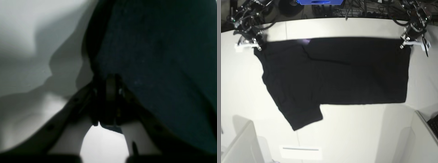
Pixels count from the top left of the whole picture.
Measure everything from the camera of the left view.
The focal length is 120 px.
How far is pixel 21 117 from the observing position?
105 millimetres

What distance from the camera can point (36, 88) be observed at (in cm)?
10.7

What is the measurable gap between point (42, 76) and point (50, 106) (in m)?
0.029

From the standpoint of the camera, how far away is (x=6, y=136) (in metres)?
0.101

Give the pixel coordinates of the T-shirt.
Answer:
(162, 68)

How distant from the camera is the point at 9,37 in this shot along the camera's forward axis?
3.73 inches

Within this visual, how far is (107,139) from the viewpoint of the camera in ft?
0.483

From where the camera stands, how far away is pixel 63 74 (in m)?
0.118

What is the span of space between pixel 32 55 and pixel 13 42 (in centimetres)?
1.6

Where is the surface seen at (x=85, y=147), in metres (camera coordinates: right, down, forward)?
(-0.026, 0.075, 0.138)

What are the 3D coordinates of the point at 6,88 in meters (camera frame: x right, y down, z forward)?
(-0.083, 0.006, 0.097)

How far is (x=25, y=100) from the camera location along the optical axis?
104 millimetres

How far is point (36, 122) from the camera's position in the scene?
0.110m
